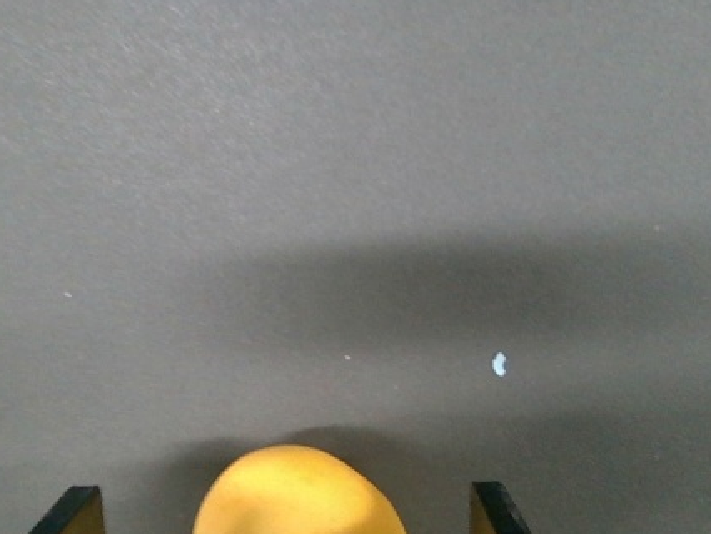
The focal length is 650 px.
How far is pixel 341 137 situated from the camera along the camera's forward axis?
0.595 feet

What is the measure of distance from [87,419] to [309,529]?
7.8 centimetres

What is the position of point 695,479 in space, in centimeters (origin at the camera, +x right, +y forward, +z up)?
(10.3, 19.7, -6.5)

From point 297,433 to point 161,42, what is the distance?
0.119 meters

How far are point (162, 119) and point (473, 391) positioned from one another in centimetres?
11.9

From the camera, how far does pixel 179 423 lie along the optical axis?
0.193 metres

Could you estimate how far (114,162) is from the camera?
0.595 ft

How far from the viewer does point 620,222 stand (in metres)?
0.186

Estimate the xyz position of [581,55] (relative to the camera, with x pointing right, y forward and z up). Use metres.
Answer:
(0.061, 0.179, 0.057)

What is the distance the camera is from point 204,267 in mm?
186

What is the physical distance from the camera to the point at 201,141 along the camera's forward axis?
0.594 feet

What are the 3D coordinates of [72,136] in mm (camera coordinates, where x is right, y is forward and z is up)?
(-80, 180, 37)

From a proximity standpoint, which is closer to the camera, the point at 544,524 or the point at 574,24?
the point at 574,24

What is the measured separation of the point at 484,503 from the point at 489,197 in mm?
85

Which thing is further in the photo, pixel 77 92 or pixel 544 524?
pixel 544 524

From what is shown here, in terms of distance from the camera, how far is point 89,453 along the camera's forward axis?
0.635ft

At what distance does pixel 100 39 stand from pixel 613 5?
14.0cm

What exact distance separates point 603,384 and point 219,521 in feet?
0.383

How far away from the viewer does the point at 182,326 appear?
0.188m

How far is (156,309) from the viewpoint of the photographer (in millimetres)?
188
